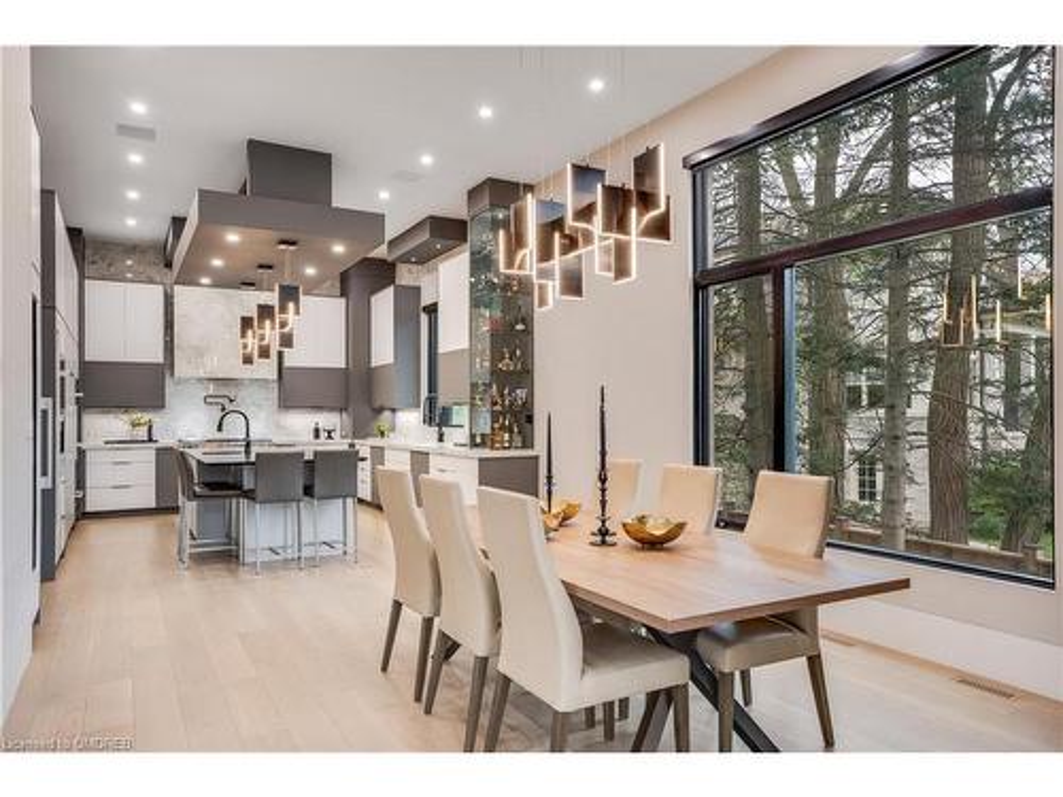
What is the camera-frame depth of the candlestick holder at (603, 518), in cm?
305.7
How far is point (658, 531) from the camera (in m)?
2.922
